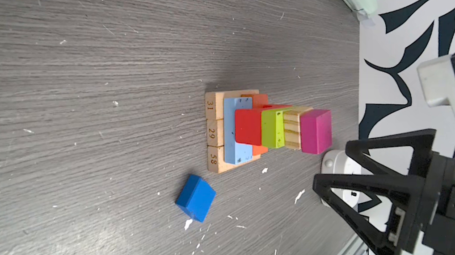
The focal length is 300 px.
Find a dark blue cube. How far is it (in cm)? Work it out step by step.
Position in the image: (195, 198)
Opposite edges: (188, 215), (205, 181)
Apparent size = √((205 - 188)² + (215 - 181)²) = 38 px
Real size ≈ 3.2 cm
Depth = focal length × real size / apparent size = 300 × 3.2 / 38 = 25.3 cm
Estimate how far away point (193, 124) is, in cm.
28.5
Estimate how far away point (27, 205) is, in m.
0.18
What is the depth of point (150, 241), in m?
0.25
